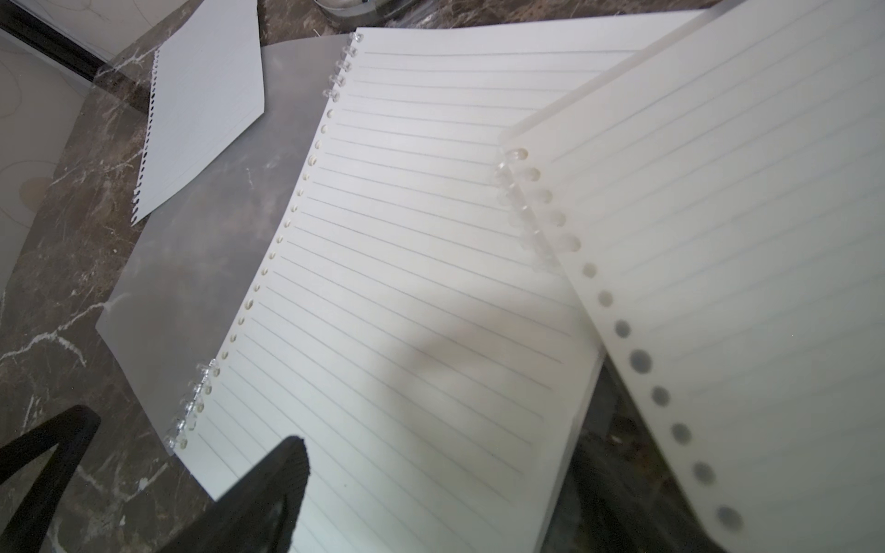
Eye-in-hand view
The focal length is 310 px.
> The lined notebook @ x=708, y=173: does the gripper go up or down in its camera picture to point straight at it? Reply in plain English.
The answer is up.
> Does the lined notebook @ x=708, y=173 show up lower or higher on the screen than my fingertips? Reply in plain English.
In the image, the lined notebook @ x=708, y=173 appears higher than the fingertips.
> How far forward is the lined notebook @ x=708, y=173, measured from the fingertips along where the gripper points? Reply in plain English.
1.7 in ahead.
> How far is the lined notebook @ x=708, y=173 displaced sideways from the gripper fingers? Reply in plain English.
It comes to 3.4 in right.
